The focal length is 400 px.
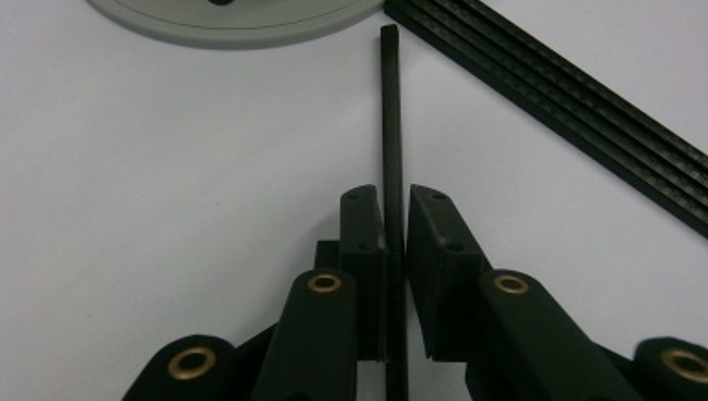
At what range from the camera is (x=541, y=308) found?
0.063 metres

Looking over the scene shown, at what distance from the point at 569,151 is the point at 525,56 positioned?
1.49 inches

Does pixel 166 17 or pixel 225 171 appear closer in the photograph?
pixel 225 171

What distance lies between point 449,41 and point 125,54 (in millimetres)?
115

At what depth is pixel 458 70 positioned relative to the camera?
139 mm

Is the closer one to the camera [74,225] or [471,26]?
[74,225]

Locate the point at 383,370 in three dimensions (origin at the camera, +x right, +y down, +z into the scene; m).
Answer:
(0.007, 0.039, 0.093)

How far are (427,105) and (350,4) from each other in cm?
5.0

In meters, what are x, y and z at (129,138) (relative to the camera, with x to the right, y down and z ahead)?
(-0.071, -0.020, 0.126)

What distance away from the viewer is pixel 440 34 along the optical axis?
0.141m

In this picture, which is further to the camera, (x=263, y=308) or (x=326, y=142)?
(x=326, y=142)

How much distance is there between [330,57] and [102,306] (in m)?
0.103

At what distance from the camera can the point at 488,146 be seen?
12.6 cm

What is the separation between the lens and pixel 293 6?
0.475 feet

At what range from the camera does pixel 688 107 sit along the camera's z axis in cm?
13.4

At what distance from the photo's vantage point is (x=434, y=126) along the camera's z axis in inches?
5.09

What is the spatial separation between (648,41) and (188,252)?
0.580ft

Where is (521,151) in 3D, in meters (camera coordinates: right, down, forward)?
(0.053, -0.015, 0.126)

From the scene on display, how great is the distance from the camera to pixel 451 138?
0.418 feet

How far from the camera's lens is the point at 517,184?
4.76 inches

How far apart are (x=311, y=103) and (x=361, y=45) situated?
31 mm
